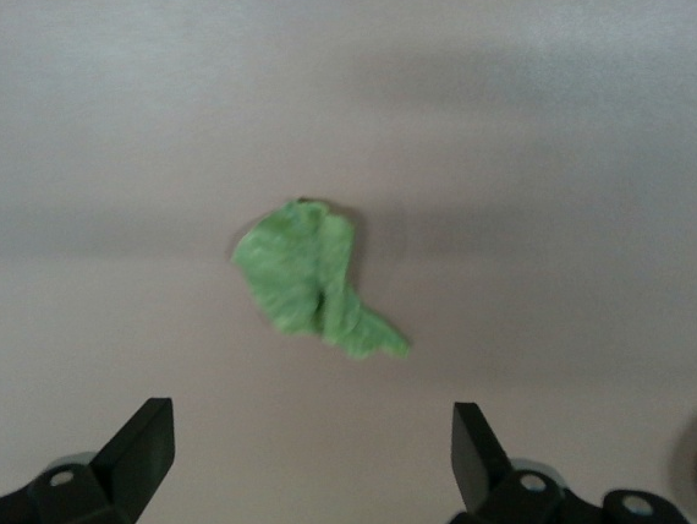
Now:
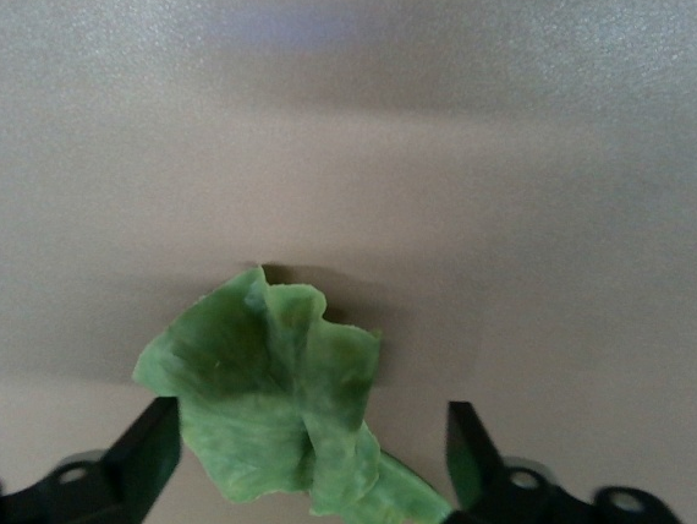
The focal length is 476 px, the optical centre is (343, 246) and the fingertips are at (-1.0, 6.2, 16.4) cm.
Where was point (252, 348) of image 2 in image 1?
[295, 235]
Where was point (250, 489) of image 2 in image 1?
[289, 327]
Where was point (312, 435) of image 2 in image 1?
[322, 290]
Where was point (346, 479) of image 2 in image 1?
[342, 316]
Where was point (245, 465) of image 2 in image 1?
[286, 313]
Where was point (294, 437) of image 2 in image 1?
[313, 293]
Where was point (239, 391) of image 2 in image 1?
[284, 265]
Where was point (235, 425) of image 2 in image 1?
[282, 287]
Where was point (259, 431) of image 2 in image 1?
[295, 290]
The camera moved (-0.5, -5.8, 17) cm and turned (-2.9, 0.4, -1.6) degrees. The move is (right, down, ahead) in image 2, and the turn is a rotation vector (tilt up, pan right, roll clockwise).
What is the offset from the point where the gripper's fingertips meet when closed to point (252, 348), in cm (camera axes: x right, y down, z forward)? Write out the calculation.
In image 1: (295, 235)
Lens distortion: small
Corrected for the turn = (295, 235) rotated by (2.9, -0.4, 1.6) degrees = (292, 209)
Disparity in y = 209 - 348 = -139 px
Pixels from centre = 209 - 246 = -37 px
Depth = (focal length * move down - pixels from centre * move ahead) / disparity = (476 * (-5.8) - (-37) * 17) / (-139) = (-2760.8 - (-629)) / (-139) = -2131.8 / (-139) = 15.3 cm
Right of the camera = (x - centre x) * depth / focal length = (252 - 343) * 15.3 / 476 = -2.9 cm
Down from the camera = (y - centre y) * depth / focal length = (348 - 246) * 15.3 / 476 = 3.3 cm
From the fingertips = (right, down, depth) - fingertips = (-2.9, 3.3, 15.3) - (-1.0, 6.2, 16.4) = (-1.9, -2.9, -1.1) cm
Between the fingers? no
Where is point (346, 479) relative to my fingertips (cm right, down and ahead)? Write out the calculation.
In image 1: (342, 316)
Lens distortion: small
Corrected for the turn = (342, 316) rotated by (2.9, -0.4, 1.6) degrees = (337, 291)
Disparity in y = 291 - 479 = -188 px
Pixels from centre = 291 - 246 = 45 px
Depth = (focal length * move down - pixels from centre * move ahead) / disparity = (476 * (-5.8) - 45 * 17) / (-188) = (-2760.8 - 765) / (-188) = -3525.8 / (-188) = 18.8 cm
Right of the camera = (x - centre x) * depth / focal length = (346 - 343) * 18.8 / 476 = 0.1 cm
Down from the camera = (y - centre y) * depth / focal length = (479 - 246) * 18.8 / 476 = 9.2 cm
From the fingertips = (right, down, depth) - fingertips = (0.1, 9.2, 18.8) - (-1.0, 6.2, 16.4) = (1.1, 3.0, 2.4) cm
Between the fingers? no
